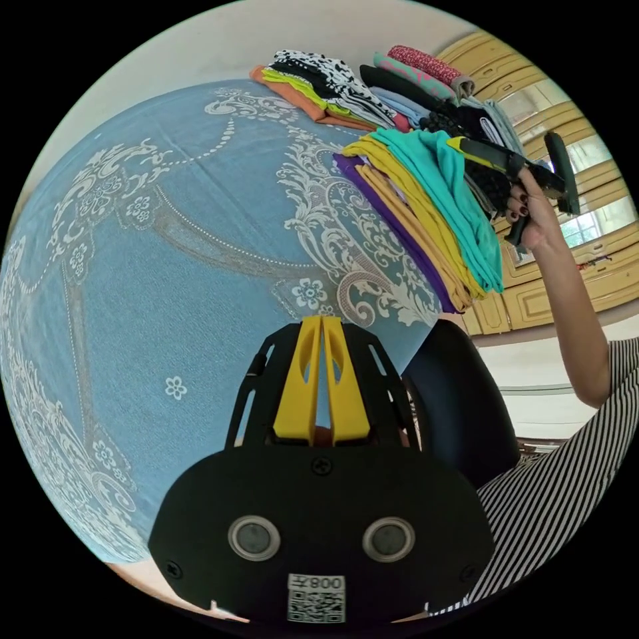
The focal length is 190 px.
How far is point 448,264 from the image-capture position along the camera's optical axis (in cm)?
31.8

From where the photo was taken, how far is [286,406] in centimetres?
7.0

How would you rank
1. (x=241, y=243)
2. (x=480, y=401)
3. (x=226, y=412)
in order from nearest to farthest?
(x=226, y=412) < (x=241, y=243) < (x=480, y=401)

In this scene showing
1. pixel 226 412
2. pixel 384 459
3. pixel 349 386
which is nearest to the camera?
pixel 384 459

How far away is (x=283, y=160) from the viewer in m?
0.270

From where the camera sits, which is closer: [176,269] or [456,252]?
[176,269]

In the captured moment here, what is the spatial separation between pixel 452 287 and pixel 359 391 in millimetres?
381

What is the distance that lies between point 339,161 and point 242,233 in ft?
0.932

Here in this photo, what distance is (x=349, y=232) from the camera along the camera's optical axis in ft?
0.971

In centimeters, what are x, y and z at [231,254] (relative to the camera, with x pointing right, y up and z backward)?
(-11.5, 9.2, -21.7)

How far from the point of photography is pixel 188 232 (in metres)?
0.196

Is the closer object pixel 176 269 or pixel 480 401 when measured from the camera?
pixel 176 269

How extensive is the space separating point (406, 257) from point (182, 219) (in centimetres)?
39.3

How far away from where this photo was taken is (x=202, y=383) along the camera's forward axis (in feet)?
0.593

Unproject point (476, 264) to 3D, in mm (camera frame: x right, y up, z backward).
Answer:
(293, 115, -270)

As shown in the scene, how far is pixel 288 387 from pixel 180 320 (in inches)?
7.27

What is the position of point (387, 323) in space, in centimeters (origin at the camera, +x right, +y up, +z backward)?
(10.5, 0.3, -28.9)

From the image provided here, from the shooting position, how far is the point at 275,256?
23.9cm

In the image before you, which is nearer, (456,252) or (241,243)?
(241,243)

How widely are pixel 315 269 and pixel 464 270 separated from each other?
29.7 cm

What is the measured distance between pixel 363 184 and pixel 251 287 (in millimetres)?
311

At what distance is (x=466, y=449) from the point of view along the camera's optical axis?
0.821 ft

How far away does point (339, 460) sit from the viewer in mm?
49
